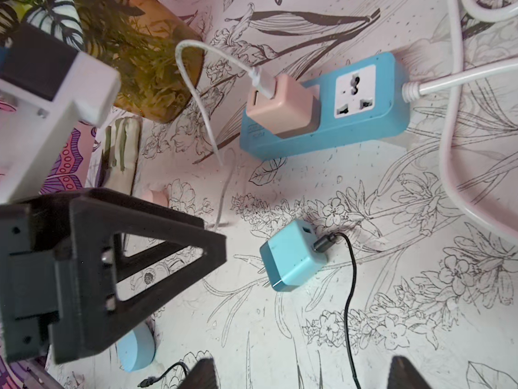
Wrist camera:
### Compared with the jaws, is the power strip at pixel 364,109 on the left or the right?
Right.

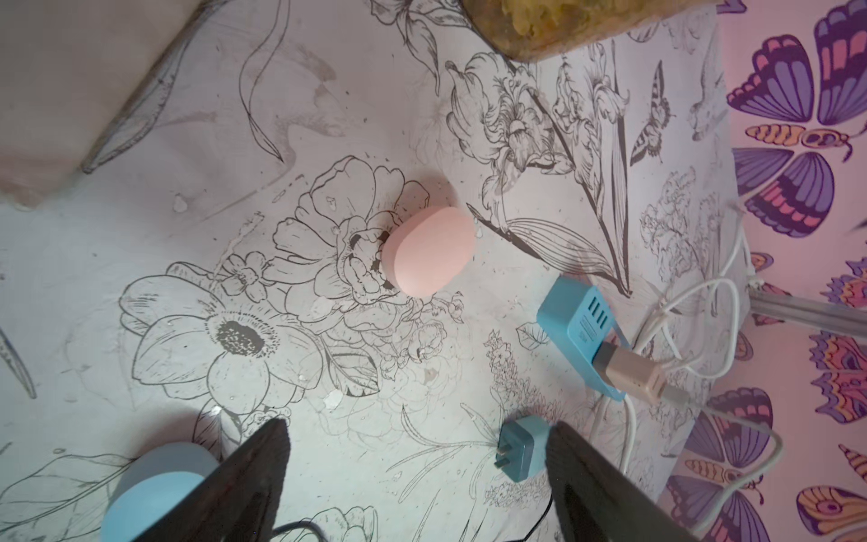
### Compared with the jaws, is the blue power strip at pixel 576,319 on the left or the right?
Right.

